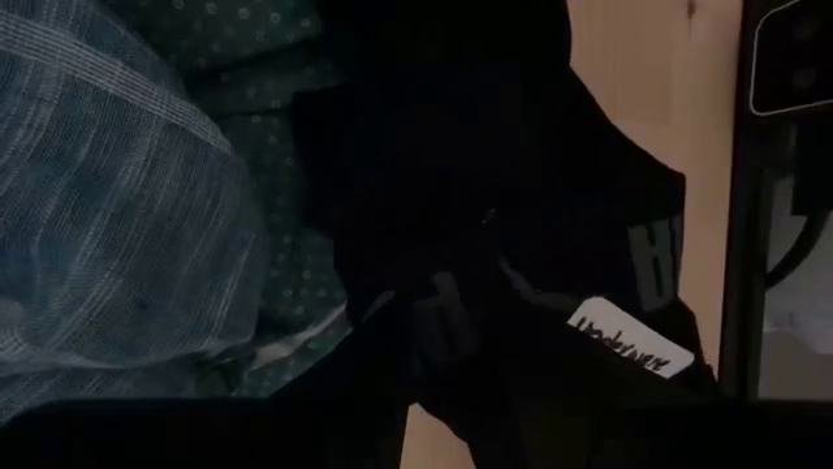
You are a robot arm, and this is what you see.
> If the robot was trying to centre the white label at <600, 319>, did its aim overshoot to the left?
yes
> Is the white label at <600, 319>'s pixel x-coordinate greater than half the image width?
yes
